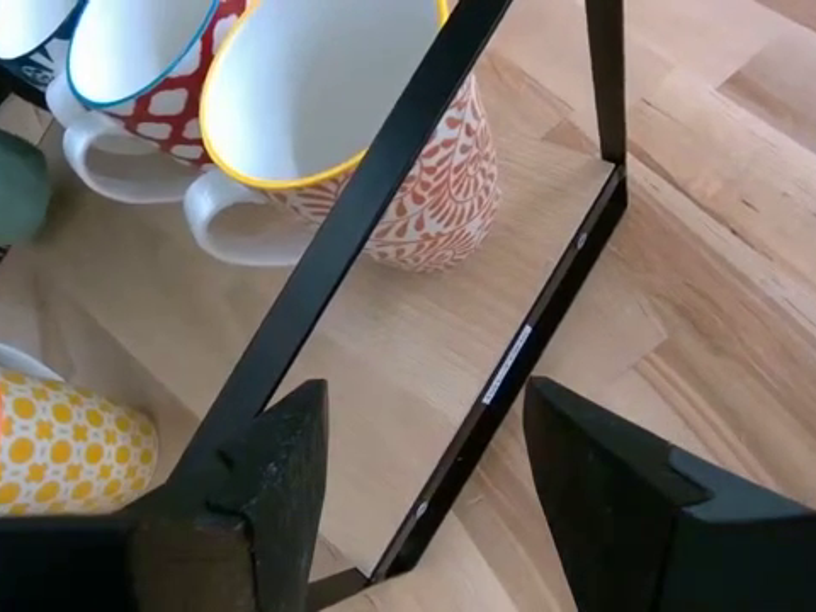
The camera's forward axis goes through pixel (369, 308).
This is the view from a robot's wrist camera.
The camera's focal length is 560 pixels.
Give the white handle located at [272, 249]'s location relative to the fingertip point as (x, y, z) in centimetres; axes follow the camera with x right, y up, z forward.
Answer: (-5.0, 4.1, 10.0)
